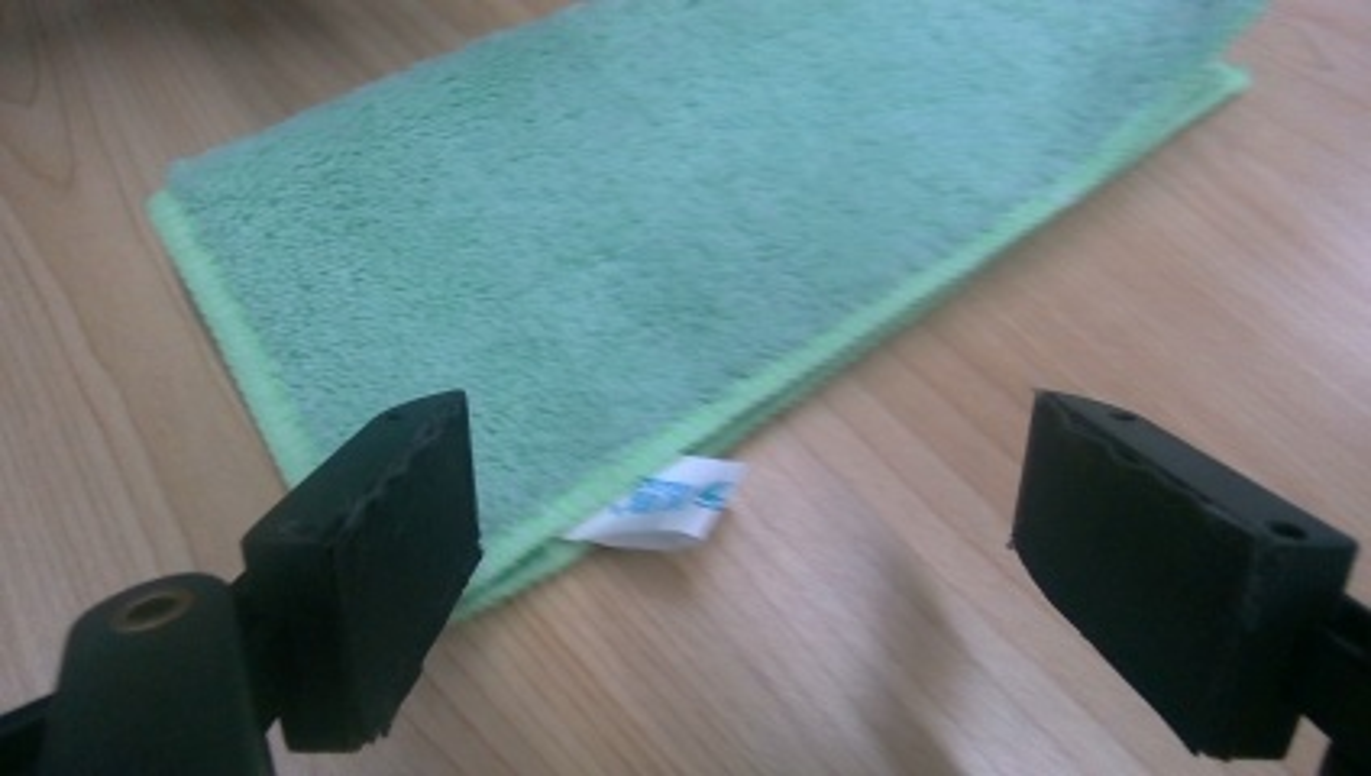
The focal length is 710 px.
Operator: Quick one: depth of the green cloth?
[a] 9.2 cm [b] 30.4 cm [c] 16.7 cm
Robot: c
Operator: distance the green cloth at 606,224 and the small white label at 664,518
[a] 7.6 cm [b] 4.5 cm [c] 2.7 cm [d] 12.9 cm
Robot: a
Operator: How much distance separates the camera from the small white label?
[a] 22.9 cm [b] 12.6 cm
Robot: b
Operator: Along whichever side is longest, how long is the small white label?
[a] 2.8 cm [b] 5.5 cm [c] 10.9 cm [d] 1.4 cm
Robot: a
